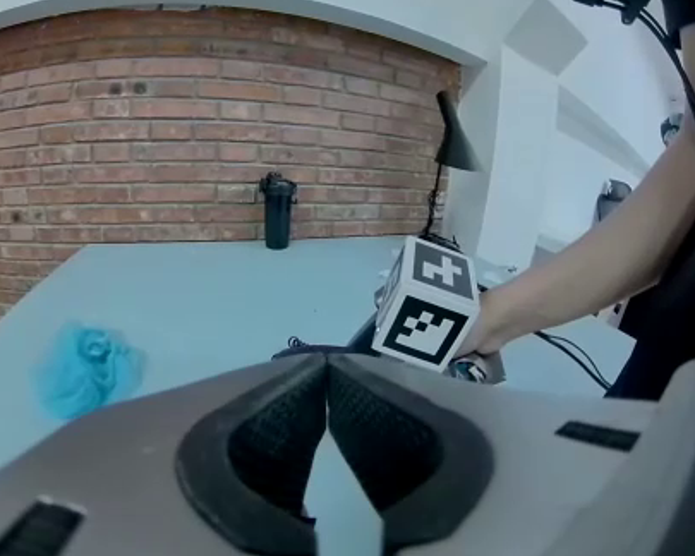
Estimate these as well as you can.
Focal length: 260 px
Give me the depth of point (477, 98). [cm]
Roughly 71.9 cm
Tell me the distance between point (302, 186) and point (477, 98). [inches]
Roughly 27.2 in
